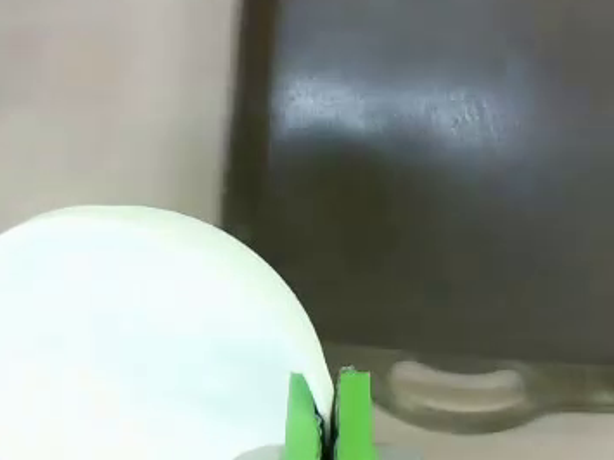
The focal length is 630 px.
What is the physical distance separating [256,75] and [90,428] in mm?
213

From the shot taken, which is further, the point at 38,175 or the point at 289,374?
the point at 38,175

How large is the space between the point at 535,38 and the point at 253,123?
15.9 centimetres

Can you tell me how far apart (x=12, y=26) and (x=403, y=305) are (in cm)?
29.0

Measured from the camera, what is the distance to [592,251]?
0.336 m

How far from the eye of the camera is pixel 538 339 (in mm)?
352

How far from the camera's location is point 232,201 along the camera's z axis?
333 mm

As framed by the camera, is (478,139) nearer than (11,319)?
No

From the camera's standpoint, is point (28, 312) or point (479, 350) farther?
point (479, 350)

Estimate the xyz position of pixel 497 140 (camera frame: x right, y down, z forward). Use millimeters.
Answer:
(103, -48, 327)

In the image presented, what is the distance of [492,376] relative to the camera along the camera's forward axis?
35.7 centimetres

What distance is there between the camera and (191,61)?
1.109ft

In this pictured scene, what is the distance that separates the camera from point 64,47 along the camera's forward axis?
343 millimetres

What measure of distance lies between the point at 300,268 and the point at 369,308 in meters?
0.046

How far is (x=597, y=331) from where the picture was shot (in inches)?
13.64

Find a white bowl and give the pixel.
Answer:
[134, 345]

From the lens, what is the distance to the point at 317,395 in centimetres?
13.9

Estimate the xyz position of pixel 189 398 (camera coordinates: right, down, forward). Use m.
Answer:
(-0.031, 0.044, 0.160)
